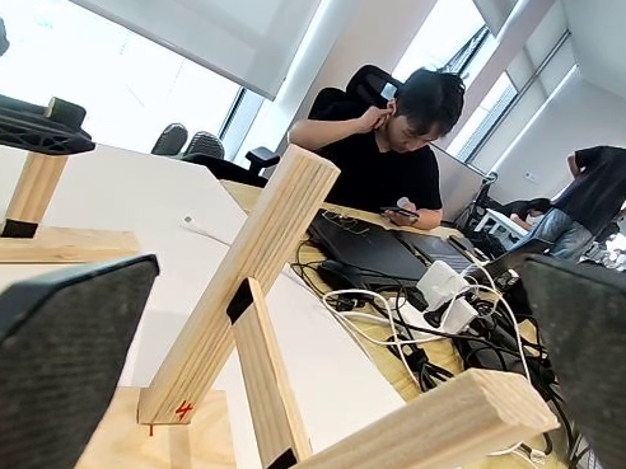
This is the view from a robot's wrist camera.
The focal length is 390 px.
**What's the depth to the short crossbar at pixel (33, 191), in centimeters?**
34.4cm

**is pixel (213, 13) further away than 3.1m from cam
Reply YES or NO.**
NO

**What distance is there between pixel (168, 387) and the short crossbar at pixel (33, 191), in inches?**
8.3in

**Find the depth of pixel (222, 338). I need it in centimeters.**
27.4cm

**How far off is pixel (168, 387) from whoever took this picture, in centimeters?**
26.9cm

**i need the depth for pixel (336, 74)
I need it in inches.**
69.1in

